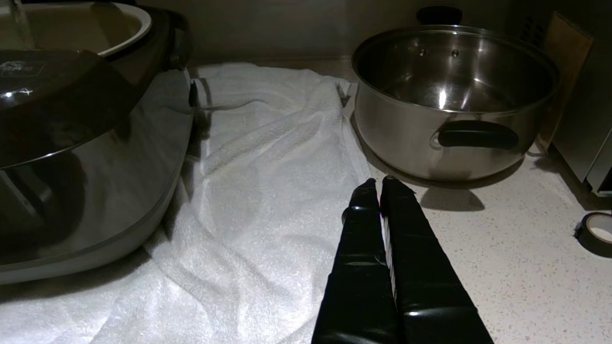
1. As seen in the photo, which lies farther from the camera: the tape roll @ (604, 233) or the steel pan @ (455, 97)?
The steel pan.
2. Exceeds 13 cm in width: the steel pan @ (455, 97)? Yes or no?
Yes.
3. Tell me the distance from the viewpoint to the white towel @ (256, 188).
43.9 cm.
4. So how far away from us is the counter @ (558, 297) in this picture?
35.4 cm.
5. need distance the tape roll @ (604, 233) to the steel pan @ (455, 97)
27.0 cm.
